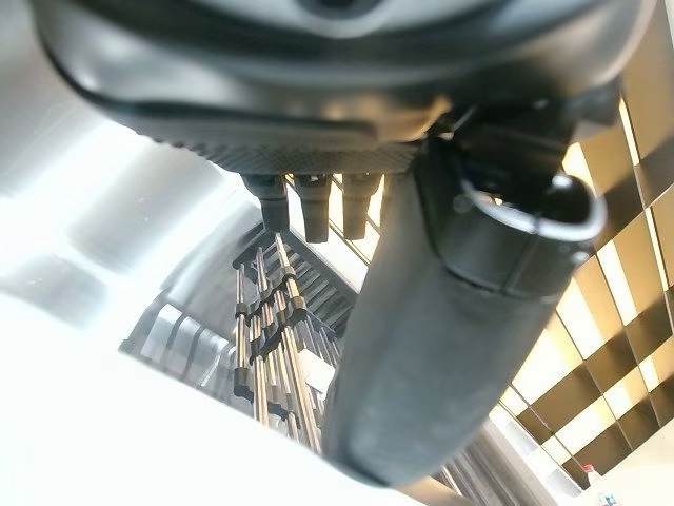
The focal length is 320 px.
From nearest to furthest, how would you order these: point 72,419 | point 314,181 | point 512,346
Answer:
point 512,346 → point 72,419 → point 314,181

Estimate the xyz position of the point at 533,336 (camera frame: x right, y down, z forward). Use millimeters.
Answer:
(36, 13, 62)

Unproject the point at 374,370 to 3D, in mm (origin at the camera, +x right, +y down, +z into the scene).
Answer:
(6, 24, 78)

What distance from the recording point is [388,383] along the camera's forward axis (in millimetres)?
76

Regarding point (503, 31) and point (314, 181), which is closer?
point (503, 31)

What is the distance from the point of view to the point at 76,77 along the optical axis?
1.95 inches

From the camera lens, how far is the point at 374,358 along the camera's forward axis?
3.01 inches

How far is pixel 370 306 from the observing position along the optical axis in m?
0.075

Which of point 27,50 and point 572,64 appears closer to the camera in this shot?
point 572,64

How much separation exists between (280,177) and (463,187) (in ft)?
0.283

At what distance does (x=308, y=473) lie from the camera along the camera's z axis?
4.10 inches

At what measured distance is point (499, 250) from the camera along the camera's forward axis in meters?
0.048

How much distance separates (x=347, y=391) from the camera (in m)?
0.093

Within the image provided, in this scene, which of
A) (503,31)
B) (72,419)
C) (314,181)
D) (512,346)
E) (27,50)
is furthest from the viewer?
(27,50)

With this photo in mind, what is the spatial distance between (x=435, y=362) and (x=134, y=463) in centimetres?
8.0

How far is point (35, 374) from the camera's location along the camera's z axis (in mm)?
96

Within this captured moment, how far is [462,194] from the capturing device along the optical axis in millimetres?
49

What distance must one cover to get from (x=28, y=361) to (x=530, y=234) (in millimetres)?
140

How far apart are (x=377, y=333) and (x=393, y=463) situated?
0.045 metres

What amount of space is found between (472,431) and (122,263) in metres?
0.458

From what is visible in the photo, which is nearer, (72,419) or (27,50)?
(72,419)

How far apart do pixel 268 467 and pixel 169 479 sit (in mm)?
28

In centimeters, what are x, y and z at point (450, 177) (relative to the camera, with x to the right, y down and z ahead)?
(1.6, -1.5, 5.1)
